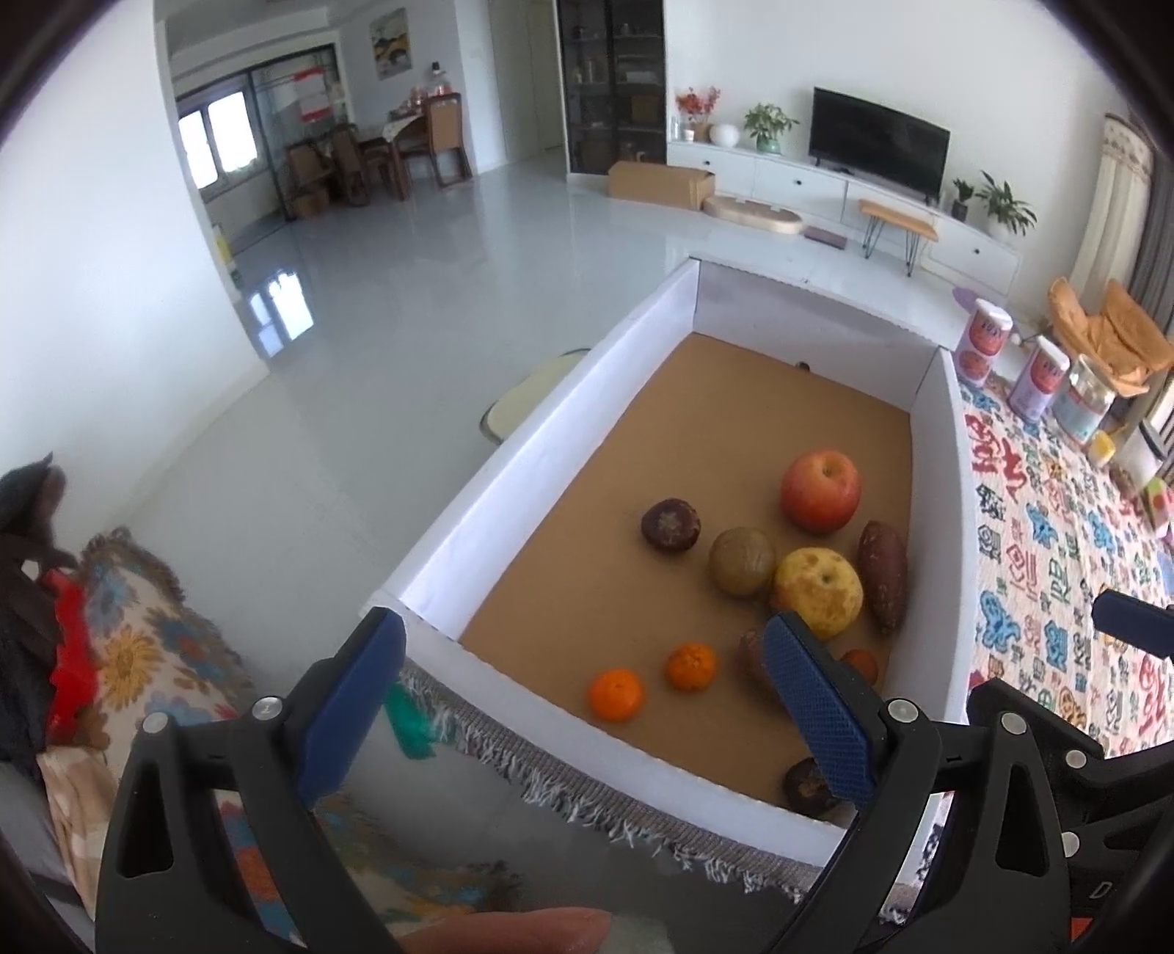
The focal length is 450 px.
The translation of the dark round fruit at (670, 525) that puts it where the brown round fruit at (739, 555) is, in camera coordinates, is 4.2 centimetres right, 1.8 centimetres down and 3.3 centimetres back.
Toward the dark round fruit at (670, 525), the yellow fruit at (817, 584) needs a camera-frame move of 8.5 centimetres left, 3.4 centimetres up and 6.6 centimetres forward.
